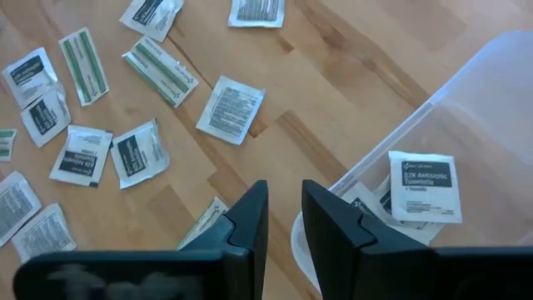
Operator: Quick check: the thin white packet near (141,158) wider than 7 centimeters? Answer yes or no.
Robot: No.
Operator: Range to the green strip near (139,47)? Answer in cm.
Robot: Approx. 28.6 centimeters.
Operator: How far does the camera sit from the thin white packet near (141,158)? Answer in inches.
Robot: Approx. 10.2 inches.
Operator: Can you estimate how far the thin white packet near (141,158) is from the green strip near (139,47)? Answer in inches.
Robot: Approx. 4.8 inches.
